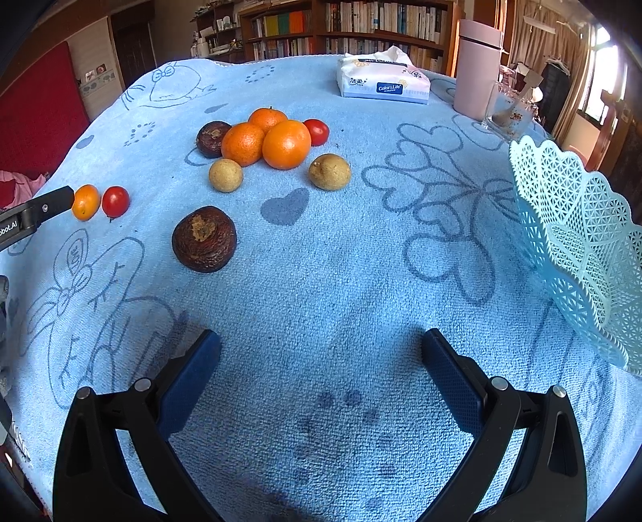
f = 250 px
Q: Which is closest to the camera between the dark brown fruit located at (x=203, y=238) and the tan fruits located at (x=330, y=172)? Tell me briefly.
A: The dark brown fruit.
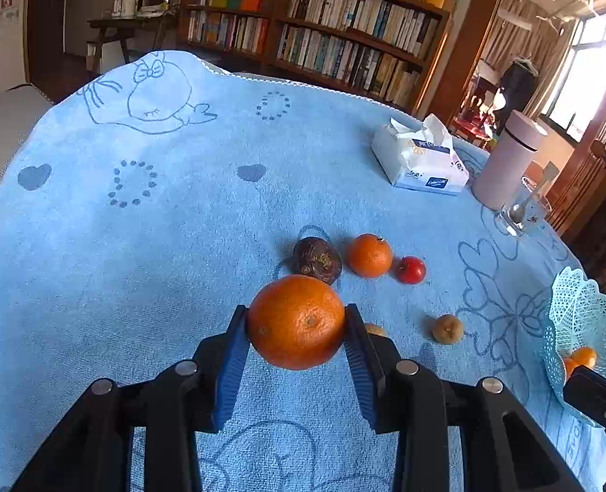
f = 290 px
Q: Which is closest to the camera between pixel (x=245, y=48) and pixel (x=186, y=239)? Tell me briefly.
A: Pixel (x=186, y=239).
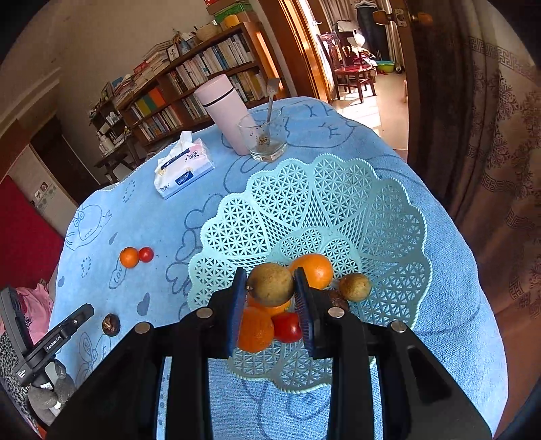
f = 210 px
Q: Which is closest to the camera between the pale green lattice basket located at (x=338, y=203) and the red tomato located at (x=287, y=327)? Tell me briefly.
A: The red tomato.
